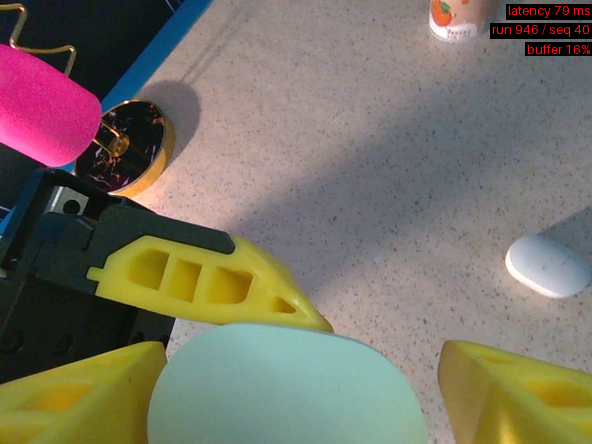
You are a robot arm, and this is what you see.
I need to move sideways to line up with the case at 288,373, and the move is 0.3 cm to the left.
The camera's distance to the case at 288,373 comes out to 7.5 cm.
